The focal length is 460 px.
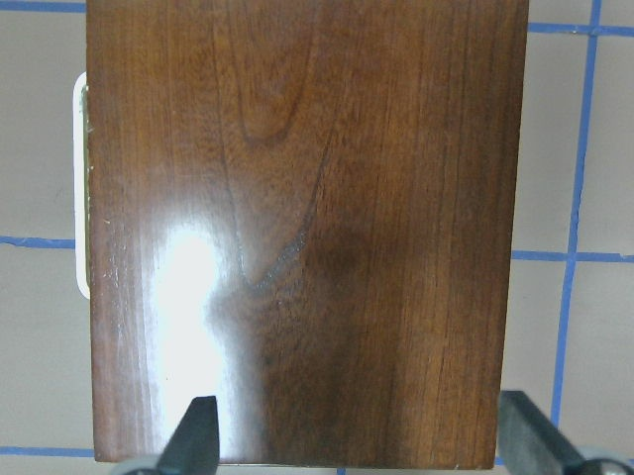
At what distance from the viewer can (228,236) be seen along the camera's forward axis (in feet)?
0.913

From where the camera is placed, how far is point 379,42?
268mm

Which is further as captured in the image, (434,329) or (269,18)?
(434,329)

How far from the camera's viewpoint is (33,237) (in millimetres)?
489

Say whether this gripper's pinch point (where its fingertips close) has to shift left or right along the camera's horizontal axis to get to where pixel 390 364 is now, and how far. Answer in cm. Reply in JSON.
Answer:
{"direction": "right", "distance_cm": 3.2}

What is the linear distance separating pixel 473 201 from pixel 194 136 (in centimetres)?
17.2

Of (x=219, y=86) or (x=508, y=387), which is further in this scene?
(x=508, y=387)

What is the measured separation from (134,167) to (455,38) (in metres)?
0.204

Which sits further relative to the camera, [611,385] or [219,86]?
[611,385]

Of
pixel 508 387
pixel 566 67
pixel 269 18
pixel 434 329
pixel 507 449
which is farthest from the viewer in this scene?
pixel 508 387

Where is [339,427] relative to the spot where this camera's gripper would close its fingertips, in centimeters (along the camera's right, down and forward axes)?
(0.0, 6.2, 13.3)

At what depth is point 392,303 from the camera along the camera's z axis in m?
0.285

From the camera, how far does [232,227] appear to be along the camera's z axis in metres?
0.278

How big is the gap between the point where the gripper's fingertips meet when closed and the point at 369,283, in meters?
0.128

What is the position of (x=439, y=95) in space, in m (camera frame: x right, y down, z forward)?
(0.071, -0.085, 0.272)

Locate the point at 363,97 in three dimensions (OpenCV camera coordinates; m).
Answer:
(0.026, -0.084, 0.271)

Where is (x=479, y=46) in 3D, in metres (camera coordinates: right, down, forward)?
(0.094, -0.114, 0.269)

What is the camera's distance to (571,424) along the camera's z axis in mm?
529

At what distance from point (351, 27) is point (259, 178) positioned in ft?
0.338

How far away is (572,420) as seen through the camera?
0.529 m

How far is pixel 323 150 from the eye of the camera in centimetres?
27.4

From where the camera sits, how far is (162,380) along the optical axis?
28.7 cm

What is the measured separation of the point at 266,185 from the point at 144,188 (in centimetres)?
7.3

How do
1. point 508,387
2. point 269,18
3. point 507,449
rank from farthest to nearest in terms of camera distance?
point 508,387, point 269,18, point 507,449

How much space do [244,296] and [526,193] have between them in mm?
357

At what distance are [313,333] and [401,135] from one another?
0.436ft

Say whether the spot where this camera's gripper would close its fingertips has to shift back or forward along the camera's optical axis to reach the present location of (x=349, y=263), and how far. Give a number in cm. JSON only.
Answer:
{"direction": "forward", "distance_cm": 12.2}
